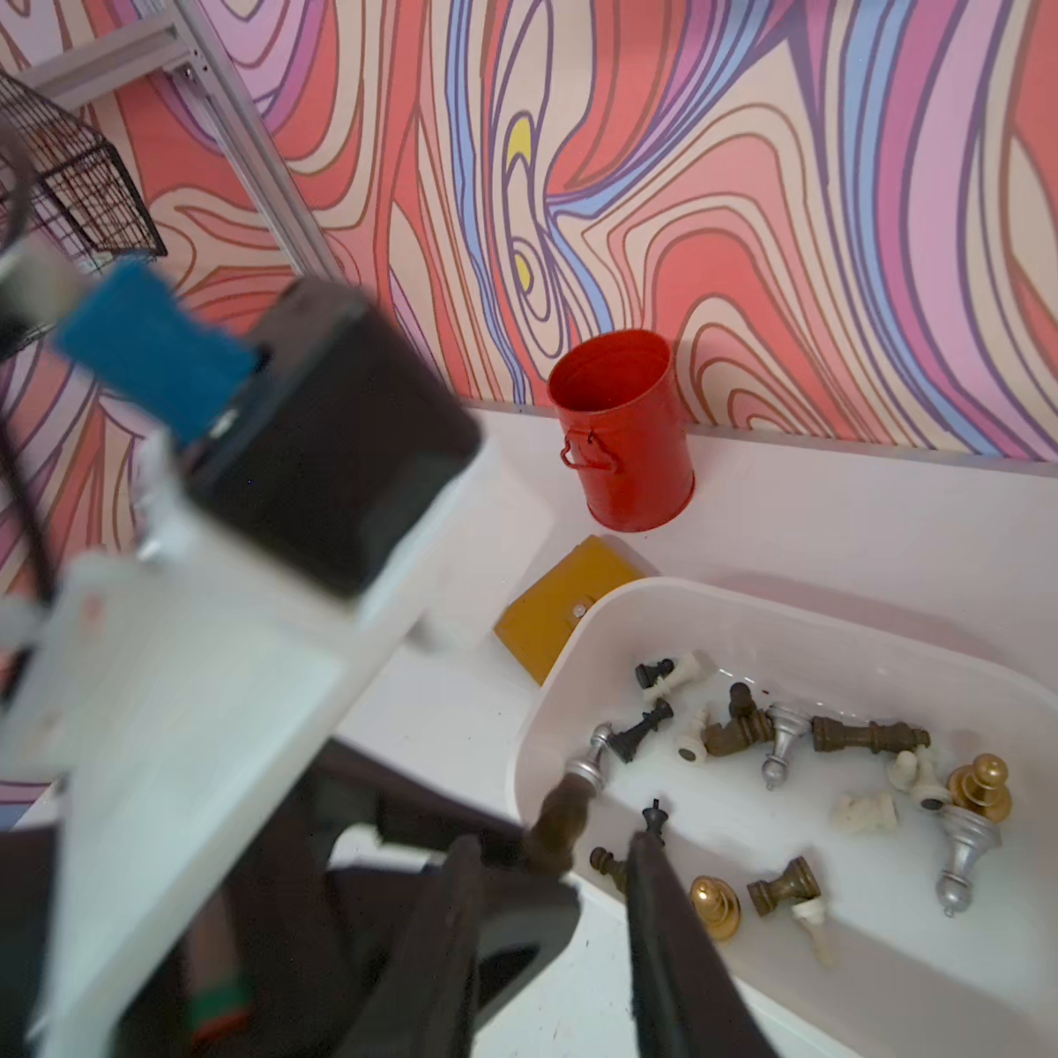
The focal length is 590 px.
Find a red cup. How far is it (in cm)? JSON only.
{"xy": [613, 380], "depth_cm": 49.2}
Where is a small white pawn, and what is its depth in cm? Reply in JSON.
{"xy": [812, 909], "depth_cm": 28.2}
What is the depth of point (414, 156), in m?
0.549
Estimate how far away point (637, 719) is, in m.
0.380
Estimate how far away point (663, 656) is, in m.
0.403
